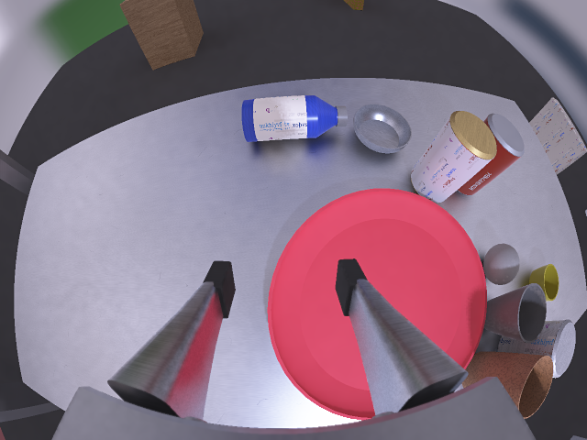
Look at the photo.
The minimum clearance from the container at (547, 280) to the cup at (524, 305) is 7.7 cm.
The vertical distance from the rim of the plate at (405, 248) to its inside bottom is 1.8 cm.
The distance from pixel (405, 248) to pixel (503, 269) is 14.1 cm.
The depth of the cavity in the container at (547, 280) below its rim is 3.2 cm.
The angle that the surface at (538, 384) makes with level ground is 90 deg.
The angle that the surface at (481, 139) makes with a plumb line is 90 deg.
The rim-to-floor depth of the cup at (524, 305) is 7.8 cm.
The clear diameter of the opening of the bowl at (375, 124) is 8.4 cm.
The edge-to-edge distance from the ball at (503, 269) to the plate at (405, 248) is 0.8 cm.
